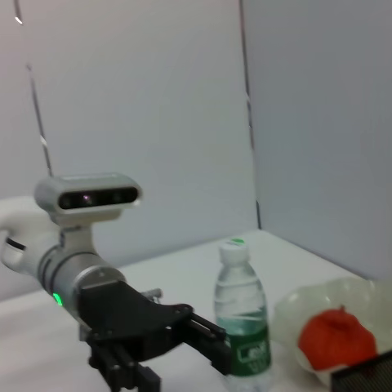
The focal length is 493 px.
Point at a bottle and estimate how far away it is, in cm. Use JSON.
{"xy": [240, 310], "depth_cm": 53.7}
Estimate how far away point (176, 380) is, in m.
0.606
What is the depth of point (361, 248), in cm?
80.5
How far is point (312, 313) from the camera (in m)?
0.661
